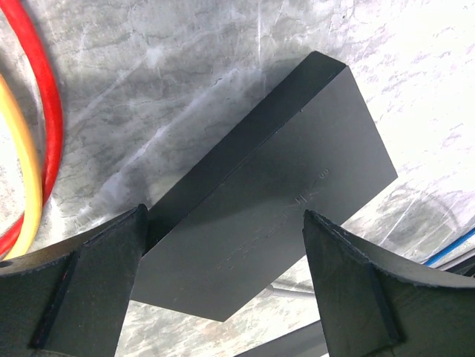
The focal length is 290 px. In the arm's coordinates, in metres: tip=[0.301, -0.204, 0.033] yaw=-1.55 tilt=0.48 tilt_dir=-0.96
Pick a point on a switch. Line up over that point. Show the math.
Switch: pixel (274, 193)
Where the gripper would land: (224, 214)
Gap right in the picture ≈ 0.025 m
Gap up in the picture ≈ 0.009 m
Picture right, in the arm's axes = (cos(yaw), sin(yaw)) = (cos(-1.55), sin(-1.55)) = (0.021, -1.000)
Picture up, in the arm's axes = (-sin(yaw), cos(yaw)) = (1.000, 0.021)
Move = gap right × picture right + gap up × picture up = 0.025 × (0.021, -1.000) + 0.009 × (1.000, 0.021) = (0.010, -0.025) m
Target = tip + move = (0.301, -0.204) + (0.010, -0.025) = (0.311, -0.229) m
Distance to move = √(0.010² + (-0.025)²) = 0.027 m
Lined up to begin with (within 0.02 m)? 0.027 ≥ 0.02, so no
